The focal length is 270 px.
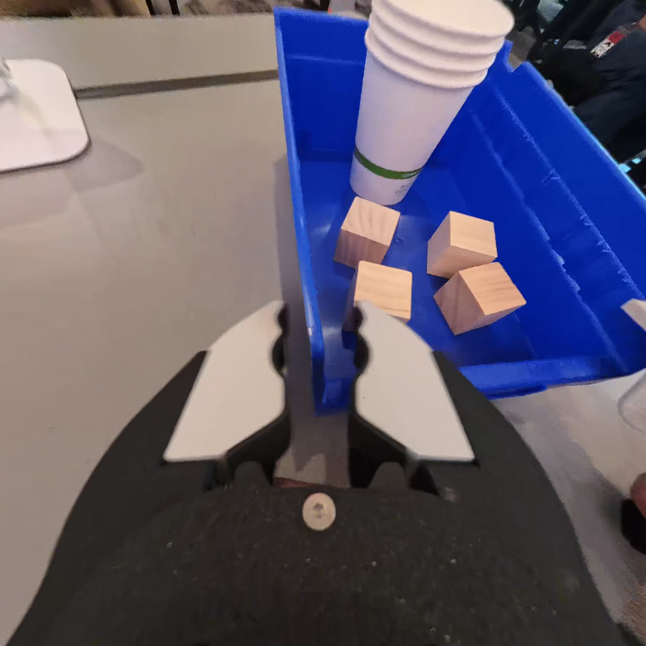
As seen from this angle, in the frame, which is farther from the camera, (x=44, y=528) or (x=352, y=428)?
(x=44, y=528)

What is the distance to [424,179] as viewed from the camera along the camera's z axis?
30.3 cm

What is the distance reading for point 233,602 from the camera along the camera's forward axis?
0.129ft

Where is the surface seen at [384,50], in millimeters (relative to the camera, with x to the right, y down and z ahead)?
(40, -176, 175)

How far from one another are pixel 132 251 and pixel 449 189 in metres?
0.316

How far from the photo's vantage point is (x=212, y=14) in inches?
75.25

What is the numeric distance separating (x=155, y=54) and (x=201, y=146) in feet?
0.602

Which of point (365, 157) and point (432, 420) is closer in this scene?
point (432, 420)

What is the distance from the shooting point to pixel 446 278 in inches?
9.72

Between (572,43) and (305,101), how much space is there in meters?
1.964

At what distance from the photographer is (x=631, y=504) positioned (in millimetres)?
186

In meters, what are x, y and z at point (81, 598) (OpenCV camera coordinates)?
(-0.035, 0.040, 0.040)

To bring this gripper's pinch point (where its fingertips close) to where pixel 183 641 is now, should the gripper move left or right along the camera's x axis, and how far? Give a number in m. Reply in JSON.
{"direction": "left", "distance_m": 0.017}

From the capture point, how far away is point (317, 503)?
5.1 centimetres

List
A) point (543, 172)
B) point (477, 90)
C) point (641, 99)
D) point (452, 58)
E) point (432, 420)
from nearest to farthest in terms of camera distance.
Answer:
point (432, 420) → point (452, 58) → point (543, 172) → point (477, 90) → point (641, 99)

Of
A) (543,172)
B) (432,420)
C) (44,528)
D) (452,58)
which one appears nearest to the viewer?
(432,420)

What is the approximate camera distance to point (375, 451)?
7.0cm

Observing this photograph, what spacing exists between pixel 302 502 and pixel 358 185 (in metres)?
0.275

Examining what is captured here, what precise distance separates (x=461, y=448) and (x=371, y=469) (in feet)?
0.416

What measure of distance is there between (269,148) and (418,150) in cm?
16.0

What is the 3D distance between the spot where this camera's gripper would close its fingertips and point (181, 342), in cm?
11.2

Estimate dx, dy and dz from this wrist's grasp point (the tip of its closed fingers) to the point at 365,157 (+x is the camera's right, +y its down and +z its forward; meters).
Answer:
(0.038, -0.136, 0.095)

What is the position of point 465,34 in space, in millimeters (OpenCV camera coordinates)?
(82, -166, 156)

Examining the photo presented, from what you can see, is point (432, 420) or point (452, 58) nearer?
point (432, 420)

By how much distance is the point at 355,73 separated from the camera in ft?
0.800

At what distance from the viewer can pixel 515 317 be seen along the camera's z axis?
9.38 inches

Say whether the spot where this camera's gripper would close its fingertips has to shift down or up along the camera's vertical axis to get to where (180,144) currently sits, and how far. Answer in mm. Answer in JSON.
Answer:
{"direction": "up", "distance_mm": 173}
